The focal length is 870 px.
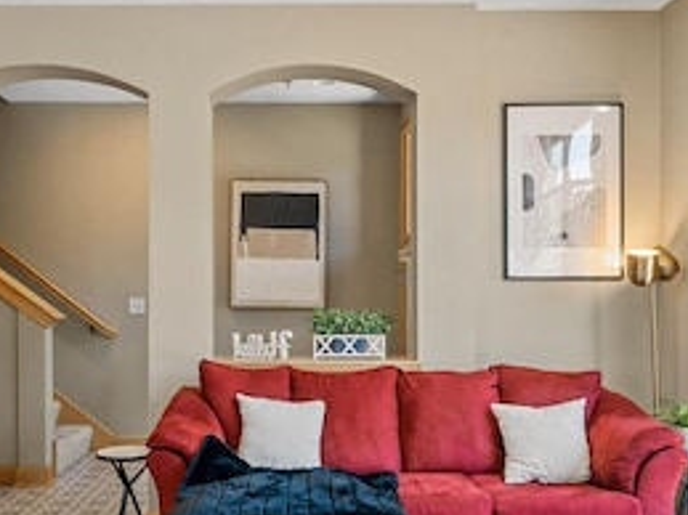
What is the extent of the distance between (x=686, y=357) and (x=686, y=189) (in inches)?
32.7

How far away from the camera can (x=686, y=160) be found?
449 cm

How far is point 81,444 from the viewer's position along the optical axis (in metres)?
6.22

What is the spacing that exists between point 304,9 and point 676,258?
2277 mm

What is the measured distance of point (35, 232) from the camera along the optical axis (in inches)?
271

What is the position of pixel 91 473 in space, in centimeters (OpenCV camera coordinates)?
(-175, 150, 582)

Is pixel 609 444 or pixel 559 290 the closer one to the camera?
pixel 609 444

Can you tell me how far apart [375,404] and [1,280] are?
2.93 m

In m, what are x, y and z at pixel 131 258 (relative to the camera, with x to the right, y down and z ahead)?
(-1.73, 0.01, 6.95)

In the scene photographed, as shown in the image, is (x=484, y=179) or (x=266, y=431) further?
(x=484, y=179)

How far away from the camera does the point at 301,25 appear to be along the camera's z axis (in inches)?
179

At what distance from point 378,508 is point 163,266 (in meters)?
2.04

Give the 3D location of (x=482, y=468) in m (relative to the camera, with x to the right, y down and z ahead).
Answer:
(0.62, 0.96, 3.97)

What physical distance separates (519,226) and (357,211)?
7.70 feet

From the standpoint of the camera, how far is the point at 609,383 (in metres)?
4.71

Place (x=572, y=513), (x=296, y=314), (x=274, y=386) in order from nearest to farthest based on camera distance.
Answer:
(x=572, y=513) → (x=274, y=386) → (x=296, y=314)

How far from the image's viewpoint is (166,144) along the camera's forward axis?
4.49 metres

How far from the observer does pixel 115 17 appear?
4497mm

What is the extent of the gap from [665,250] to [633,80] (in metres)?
0.94

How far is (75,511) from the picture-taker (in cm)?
483

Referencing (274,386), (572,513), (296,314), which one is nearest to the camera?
(572,513)

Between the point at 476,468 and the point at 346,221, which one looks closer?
the point at 476,468

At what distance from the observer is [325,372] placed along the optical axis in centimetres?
425
